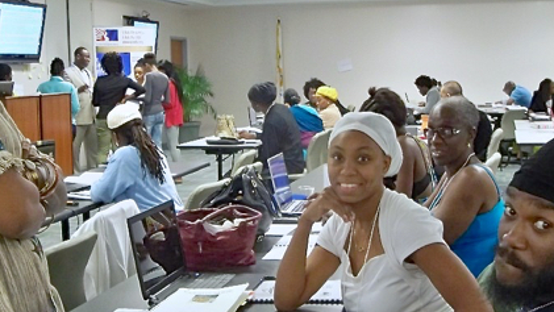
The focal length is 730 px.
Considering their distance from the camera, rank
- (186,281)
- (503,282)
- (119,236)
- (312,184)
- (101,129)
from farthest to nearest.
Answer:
(101,129) > (312,184) > (119,236) > (186,281) > (503,282)

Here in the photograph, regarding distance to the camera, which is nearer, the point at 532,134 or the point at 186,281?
the point at 186,281

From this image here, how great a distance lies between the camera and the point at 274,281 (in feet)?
8.17

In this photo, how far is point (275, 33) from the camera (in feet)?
55.8

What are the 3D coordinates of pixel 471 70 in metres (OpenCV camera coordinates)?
(4.24, -1.87, 16.19)

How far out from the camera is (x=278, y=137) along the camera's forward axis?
6408 mm

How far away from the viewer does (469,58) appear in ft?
53.1

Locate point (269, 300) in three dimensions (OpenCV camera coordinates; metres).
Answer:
(-0.03, 0.45, 2.31)

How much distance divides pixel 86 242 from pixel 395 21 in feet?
47.7

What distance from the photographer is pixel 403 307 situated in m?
2.18

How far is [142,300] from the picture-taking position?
7.71ft

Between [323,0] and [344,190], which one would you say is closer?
[344,190]

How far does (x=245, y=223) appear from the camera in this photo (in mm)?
2709

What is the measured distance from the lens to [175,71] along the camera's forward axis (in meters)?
14.4

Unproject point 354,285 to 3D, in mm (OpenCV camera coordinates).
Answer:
(233, 388, 2236)

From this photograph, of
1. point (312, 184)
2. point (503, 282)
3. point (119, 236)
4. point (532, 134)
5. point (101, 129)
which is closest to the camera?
point (503, 282)

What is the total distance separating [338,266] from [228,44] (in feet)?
50.0

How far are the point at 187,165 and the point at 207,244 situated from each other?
10.3 feet

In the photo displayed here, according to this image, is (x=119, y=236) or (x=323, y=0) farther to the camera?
(x=323, y=0)

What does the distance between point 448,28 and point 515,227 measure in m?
15.6

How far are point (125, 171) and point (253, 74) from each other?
13250mm

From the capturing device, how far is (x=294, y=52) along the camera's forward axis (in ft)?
55.9

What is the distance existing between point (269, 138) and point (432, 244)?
14.3ft
